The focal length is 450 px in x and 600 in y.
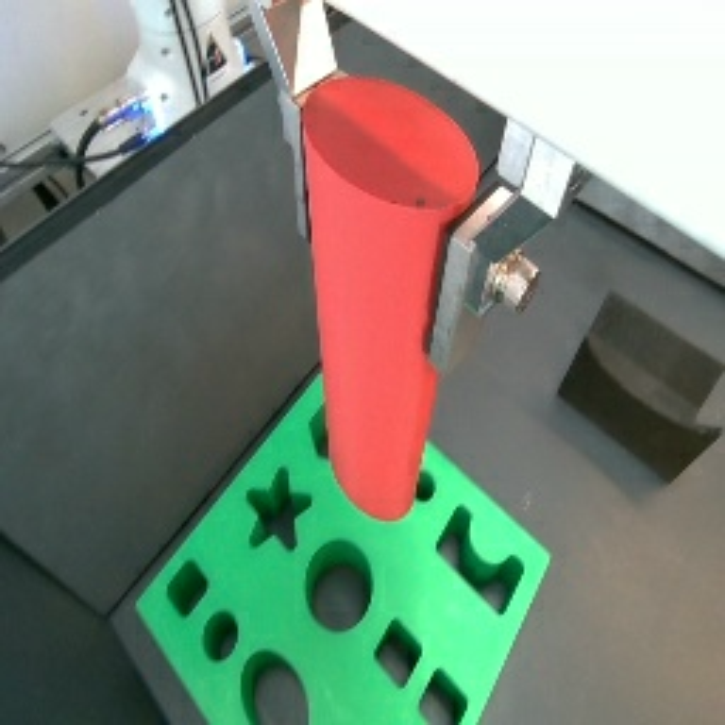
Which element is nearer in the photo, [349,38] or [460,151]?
[460,151]

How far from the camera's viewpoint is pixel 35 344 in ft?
1.124

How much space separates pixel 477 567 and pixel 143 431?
0.299 m

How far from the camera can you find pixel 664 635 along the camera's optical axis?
1.200 ft

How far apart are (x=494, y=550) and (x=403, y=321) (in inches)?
9.94

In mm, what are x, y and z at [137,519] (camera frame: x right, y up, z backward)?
(-190, -102, -387)

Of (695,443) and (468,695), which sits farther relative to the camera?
(695,443)

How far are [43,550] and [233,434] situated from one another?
16.6 centimetres

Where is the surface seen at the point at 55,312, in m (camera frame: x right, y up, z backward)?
(-0.237, 0.031, -0.349)

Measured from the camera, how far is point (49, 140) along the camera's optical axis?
2.280 feet

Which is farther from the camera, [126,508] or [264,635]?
[126,508]

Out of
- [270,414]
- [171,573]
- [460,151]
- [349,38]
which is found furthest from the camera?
[349,38]

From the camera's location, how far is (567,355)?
1.613 feet

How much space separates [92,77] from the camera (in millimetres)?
778

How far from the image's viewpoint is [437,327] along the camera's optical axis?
0.140m

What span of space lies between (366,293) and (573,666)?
0.341 m

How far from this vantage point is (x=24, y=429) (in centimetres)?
34.0

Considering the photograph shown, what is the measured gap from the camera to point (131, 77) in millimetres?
607

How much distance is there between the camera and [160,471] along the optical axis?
0.397 metres

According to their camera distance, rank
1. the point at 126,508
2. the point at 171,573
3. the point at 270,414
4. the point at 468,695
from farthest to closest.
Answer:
the point at 270,414 → the point at 126,508 → the point at 171,573 → the point at 468,695

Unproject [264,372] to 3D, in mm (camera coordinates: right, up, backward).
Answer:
(-91, -5, -452)

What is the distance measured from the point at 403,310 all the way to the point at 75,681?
31.2 centimetres

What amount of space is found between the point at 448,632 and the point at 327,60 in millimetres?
297
